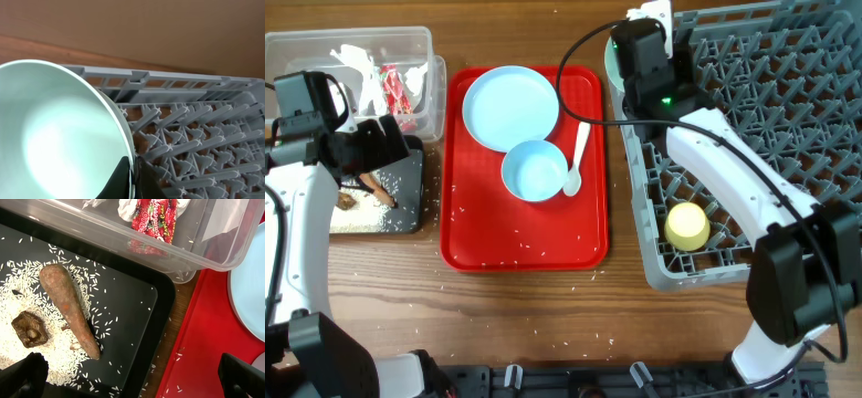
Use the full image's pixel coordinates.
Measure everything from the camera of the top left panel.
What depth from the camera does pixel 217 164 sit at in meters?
0.339

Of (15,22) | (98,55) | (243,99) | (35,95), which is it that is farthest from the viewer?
(243,99)

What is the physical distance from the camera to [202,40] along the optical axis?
14.63 inches

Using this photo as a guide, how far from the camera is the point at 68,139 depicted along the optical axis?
14.4 cm

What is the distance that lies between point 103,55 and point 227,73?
13.51 inches

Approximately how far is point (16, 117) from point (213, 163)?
0.328m

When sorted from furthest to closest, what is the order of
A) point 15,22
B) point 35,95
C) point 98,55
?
point 98,55
point 15,22
point 35,95

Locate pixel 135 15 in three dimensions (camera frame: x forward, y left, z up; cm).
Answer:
(30.3, -0.5, 14.2)

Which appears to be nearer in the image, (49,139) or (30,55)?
(49,139)

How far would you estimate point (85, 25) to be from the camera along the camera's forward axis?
0.309 meters

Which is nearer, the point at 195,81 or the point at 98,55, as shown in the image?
the point at 195,81

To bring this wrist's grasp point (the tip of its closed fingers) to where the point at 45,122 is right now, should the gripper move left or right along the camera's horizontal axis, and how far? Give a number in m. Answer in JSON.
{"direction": "left", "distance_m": 0.068}

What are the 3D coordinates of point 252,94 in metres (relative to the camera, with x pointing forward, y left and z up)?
(0.412, -0.277, 0.011)

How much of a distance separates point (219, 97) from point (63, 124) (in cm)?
37.0

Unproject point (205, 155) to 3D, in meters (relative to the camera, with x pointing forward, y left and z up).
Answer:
(0.334, -0.136, -0.105)

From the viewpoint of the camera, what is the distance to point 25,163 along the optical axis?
0.453ft

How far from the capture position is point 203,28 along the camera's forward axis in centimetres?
34.2

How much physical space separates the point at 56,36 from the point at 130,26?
0.439ft

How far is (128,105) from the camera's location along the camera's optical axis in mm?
319

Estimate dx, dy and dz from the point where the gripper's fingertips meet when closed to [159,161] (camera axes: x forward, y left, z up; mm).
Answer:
(205, -45, -69)

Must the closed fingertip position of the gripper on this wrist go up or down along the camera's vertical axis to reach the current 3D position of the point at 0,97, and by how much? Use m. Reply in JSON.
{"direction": "up", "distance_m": 0.036}

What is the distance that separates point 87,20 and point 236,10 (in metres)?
0.265

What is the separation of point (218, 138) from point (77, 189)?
0.220 m

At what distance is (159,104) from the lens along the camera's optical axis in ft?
1.151

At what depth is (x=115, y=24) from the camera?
12.36 inches

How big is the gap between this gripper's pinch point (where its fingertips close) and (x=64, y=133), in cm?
7.3
